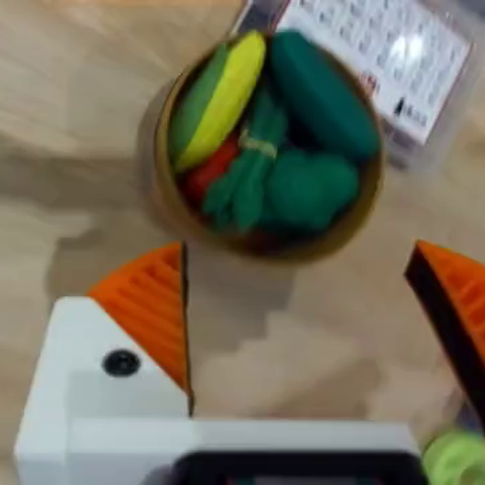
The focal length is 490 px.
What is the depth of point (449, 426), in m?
0.428
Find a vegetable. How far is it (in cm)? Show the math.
Location: (322, 93)
Opposite edges: (271, 43), (375, 152)
Span in pixels = √((375 − 271)² + (152 − 43)²) = 151 px
Physical span ≈ 9.0 cm
Distance = focal length × physical span ÷ span in pixels = 490 × 9.0 ÷ 151 = 29.2 cm
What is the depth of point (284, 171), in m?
0.283
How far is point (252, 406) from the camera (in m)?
0.379
